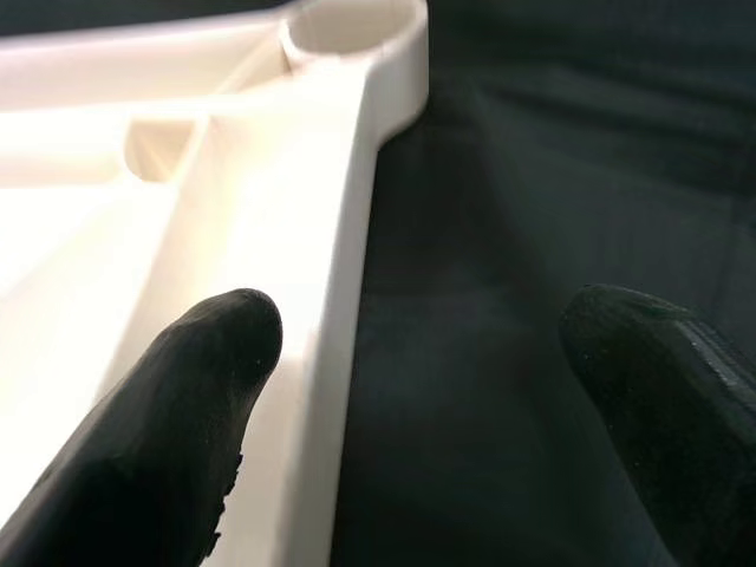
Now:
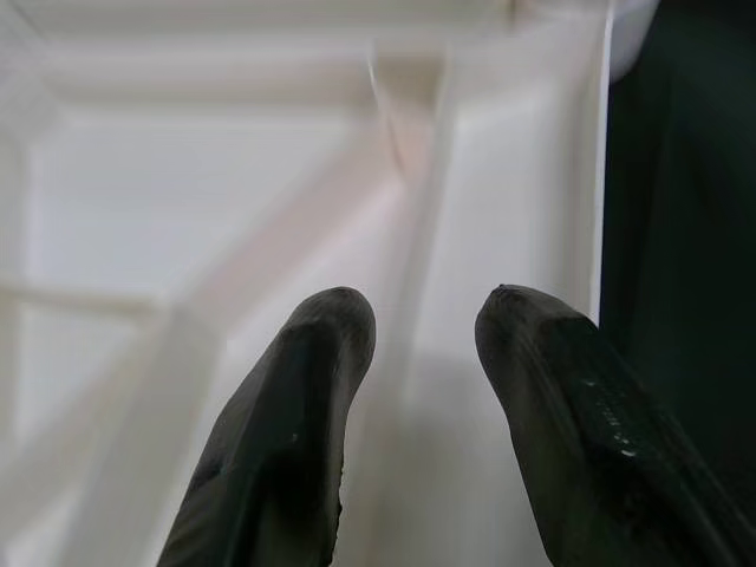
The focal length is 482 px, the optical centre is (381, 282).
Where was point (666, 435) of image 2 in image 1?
on the gripper
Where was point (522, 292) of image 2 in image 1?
on the gripper
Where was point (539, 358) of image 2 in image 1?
on the gripper
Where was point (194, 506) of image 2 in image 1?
on the gripper
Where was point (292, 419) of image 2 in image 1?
on the gripper
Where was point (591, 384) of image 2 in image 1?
on the gripper
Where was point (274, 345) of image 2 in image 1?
on the gripper
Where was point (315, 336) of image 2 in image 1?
on the gripper
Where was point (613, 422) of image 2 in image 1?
on the gripper
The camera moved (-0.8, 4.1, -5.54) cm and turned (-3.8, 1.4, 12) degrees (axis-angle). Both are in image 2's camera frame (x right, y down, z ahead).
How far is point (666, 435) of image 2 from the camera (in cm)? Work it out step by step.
In image 1: it moves with the camera, so can't triangulate
Depth ≈ 5.7 cm
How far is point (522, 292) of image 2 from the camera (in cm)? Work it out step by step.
In image 1: it moves with the camera, so can't triangulate
Depth ≈ 8.9 cm
